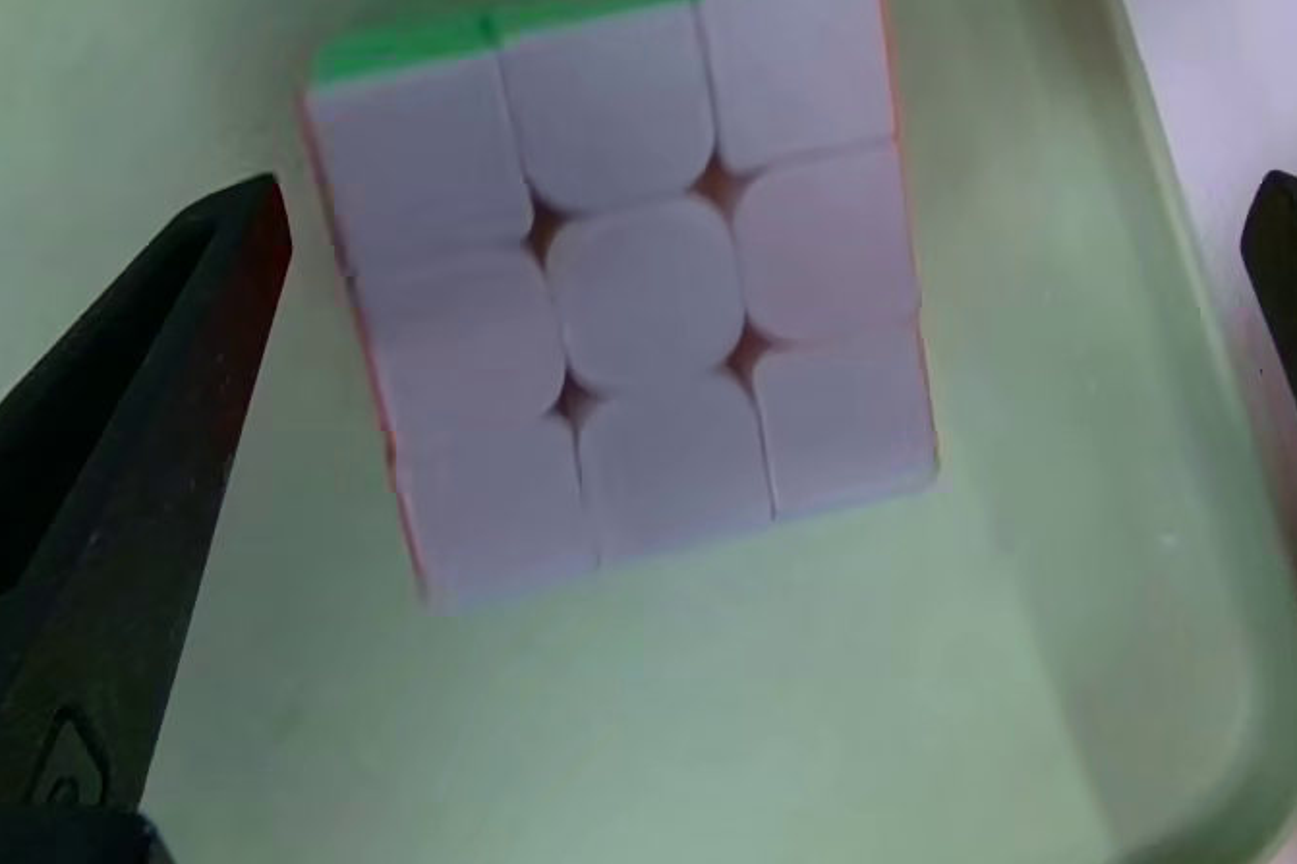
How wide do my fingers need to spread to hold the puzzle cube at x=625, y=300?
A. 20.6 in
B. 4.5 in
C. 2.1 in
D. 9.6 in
C
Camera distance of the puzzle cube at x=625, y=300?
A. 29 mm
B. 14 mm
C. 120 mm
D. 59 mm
C
